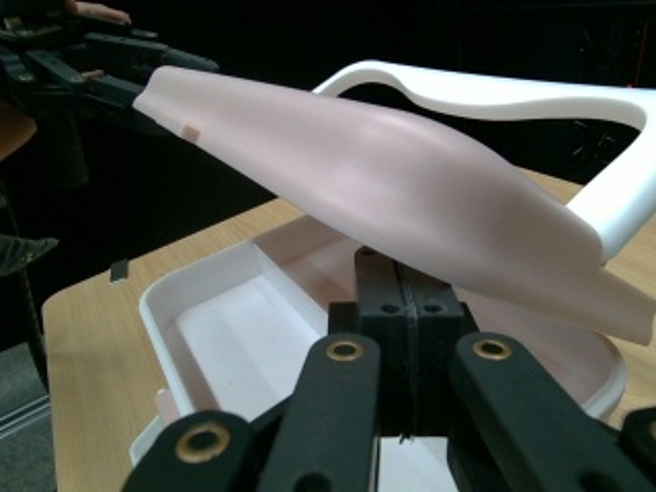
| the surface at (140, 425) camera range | 35.8 centimeters. |
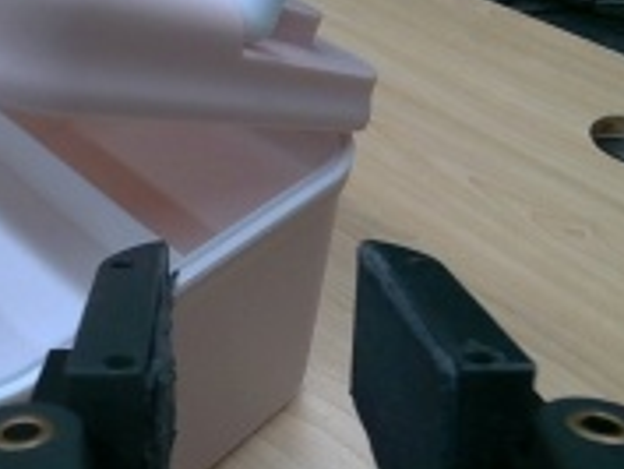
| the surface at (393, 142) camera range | 46.0 centimeters. |
